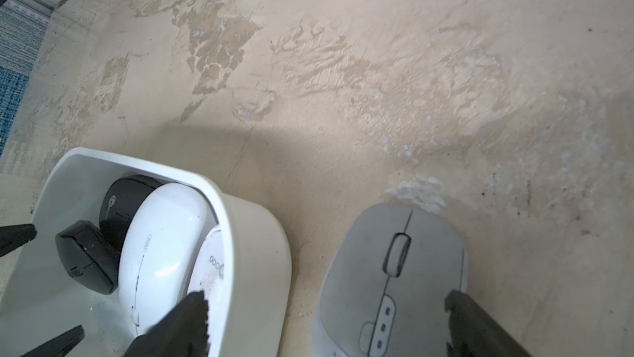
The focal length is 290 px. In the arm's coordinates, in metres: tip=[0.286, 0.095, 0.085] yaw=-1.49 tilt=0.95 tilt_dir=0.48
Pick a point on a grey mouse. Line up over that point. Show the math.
Grey mouse: at (381, 336)
Where the gripper would land: (368, 303)
Offset right in the image ≈ 0.005 m
Offset up in the image ≈ -0.011 m
Image right, in the arm's axes = (cos(yaw), sin(yaw)) = (cos(-1.49), sin(-1.49)) = (0.081, -0.997)
Image up, in the arm's axes = (-sin(yaw), cos(yaw)) = (0.997, 0.081)
Move = offset right × image right + offset up × image up = 0.005 × (0.081, -0.997) + (-0.011) × (0.997, 0.081) = (-0.011, -0.006) m
New position = tip + move = (0.286, 0.095) + (-0.011, -0.006) = (0.275, 0.089) m
Length of the move = √((-0.011)² + (-0.006)²) = 0.013 m
Already lined up (within 0.02 m)? 0.013 < 0.02, so yes
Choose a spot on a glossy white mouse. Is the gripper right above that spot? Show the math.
Glossy white mouse: at (172, 223)
Where the gripper would land: (368, 303)
Offset right in the image ≈ -0.145 m
Offset up in the image ≈ 0.040 m
Image right, in the arm's axes = (cos(yaw), sin(yaw)) = (cos(-1.49), sin(-1.49)) = (0.081, -0.997)
Image up, in the arm's axes = (-sin(yaw), cos(yaw)) = (0.997, 0.081)
Move = offset right × image right + offset up × image up = -0.145 × (0.081, -0.997) + 0.040 × (0.997, 0.081) = (0.028, 0.148) m
New position = tip + move = (0.286, 0.095) + (0.028, 0.148) = (0.314, 0.243) m
Length of the move = √(0.028² + 0.148²) = 0.151 m
Lined up (within 0.02 m)? 0.151 ≥ 0.02, so no
